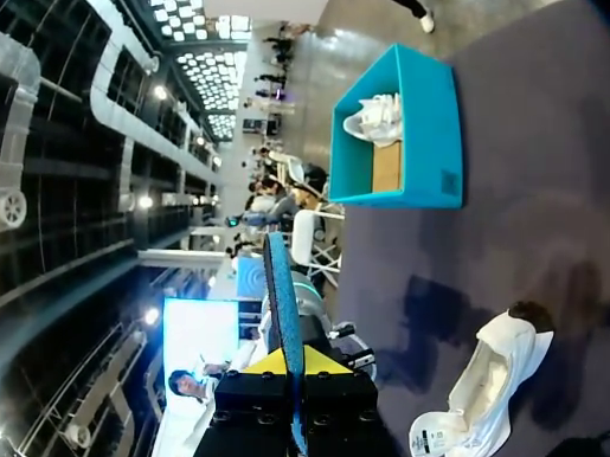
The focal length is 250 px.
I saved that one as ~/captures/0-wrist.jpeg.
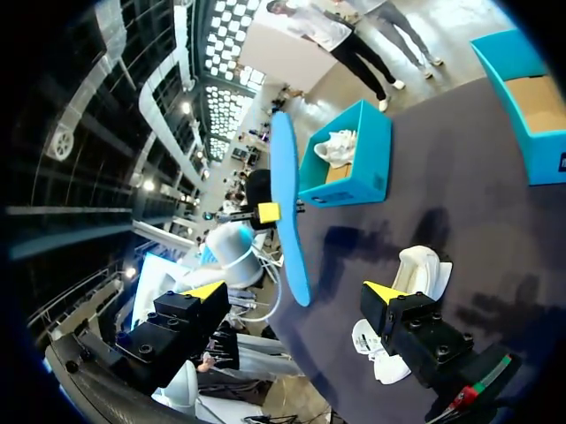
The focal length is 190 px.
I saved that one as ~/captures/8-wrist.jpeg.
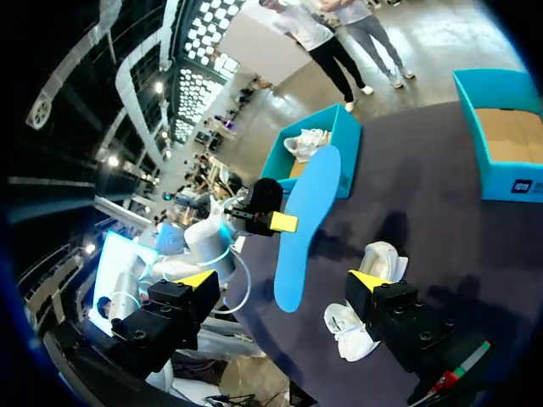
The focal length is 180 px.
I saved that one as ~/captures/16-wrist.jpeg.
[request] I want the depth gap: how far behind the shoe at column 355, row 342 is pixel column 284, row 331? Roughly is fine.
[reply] about 0.2 m
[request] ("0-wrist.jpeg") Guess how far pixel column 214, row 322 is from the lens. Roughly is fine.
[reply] about 1.8 m
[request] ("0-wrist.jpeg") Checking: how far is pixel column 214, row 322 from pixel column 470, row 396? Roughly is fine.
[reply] about 1.9 m
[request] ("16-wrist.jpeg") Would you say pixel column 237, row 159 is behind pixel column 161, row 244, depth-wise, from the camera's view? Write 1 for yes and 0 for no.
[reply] 1
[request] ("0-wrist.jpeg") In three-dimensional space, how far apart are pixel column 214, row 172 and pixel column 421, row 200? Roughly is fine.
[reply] about 8.0 m
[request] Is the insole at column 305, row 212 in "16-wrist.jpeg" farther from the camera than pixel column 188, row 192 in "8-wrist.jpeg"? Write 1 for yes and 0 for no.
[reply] 0
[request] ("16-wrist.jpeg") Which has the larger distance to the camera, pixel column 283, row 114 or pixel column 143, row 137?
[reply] pixel column 143, row 137
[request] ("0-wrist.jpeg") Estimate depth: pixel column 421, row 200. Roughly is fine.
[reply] about 0.4 m
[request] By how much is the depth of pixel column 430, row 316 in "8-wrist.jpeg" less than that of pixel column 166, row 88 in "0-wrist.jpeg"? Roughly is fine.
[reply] 5.7 m
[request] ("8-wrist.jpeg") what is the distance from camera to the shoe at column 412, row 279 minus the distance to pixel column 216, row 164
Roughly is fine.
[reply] about -6.7 m
